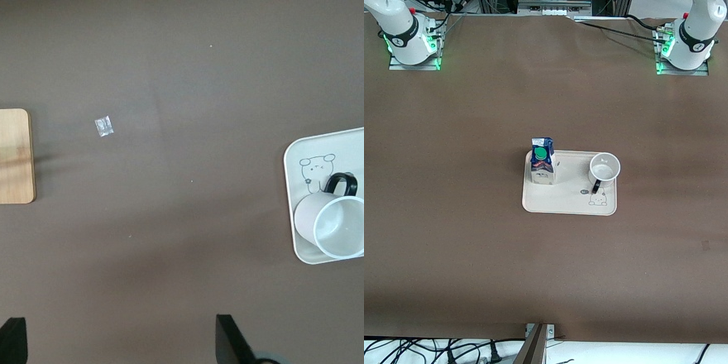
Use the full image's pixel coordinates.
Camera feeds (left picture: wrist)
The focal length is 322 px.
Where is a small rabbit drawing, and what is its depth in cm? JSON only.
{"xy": [317, 170], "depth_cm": 53.8}
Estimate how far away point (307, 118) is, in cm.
52.7
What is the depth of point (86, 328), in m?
0.592
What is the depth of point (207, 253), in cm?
56.5
